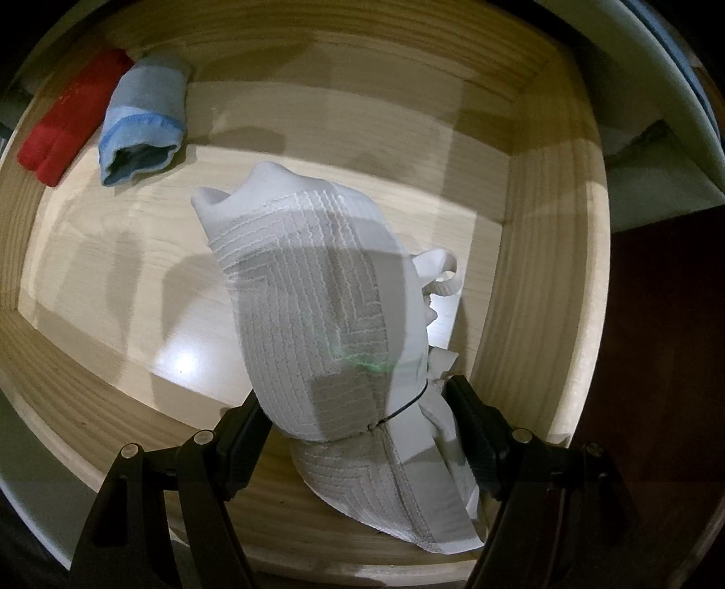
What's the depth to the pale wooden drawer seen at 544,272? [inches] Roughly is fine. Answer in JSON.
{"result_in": 4}
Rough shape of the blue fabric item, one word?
Cylindrical
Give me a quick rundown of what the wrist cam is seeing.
The camera looks down into a pale wooden drawer or box holding a large white textured fabric bundle tied with a thin dark band. A red fabric roll and a blue one sit together in the upper left corner. Two black gripper fingers reach in from the bottom, on either side of the white bundle.
